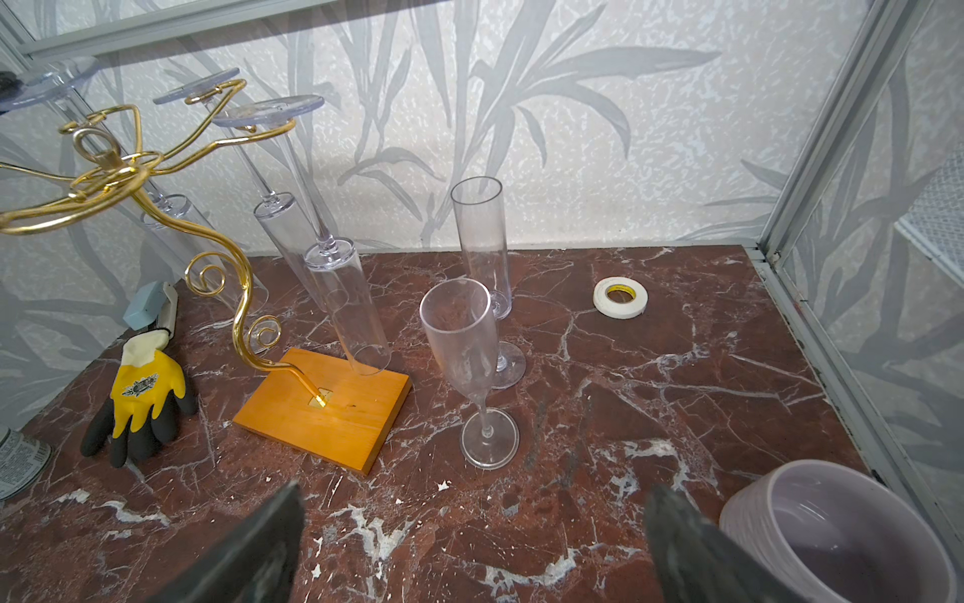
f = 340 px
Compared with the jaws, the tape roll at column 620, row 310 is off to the right.
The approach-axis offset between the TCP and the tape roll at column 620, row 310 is 14.4 inches.
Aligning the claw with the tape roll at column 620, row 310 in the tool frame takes 8.3 inches right and 5.4 inches down.
